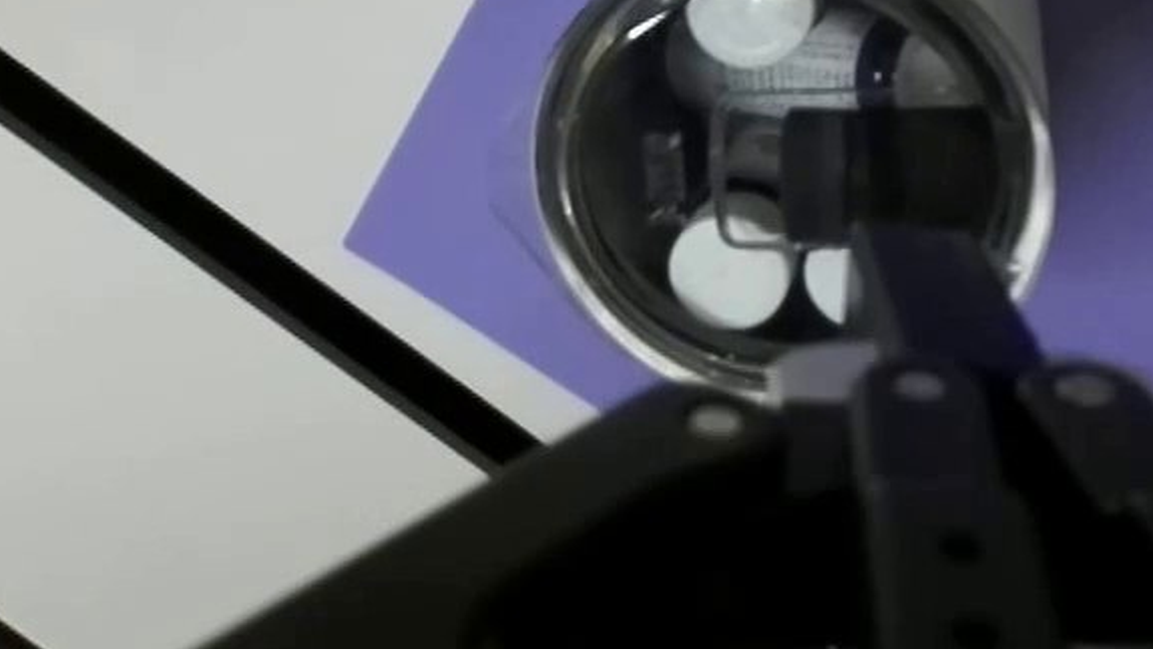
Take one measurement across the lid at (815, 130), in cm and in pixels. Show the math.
True span: about 8.4 cm
Opposite edges: (545, 234), (1010, 57)
Span in the image = sqrt((1010 - 545)^2 + (234 - 57)^2) = 498 px
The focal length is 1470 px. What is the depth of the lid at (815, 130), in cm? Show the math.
Distance from the camera = focal length * true span / span in the image = 1470 * 8.4 / 498 = 24.8 cm
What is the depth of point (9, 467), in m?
0.433
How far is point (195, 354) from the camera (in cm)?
40.4
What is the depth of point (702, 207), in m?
0.255
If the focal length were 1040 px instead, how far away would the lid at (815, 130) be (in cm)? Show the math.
Distance from the camera = focal length * true span / span in the image = 1040 * 8.4 / 498 = 17.5 cm
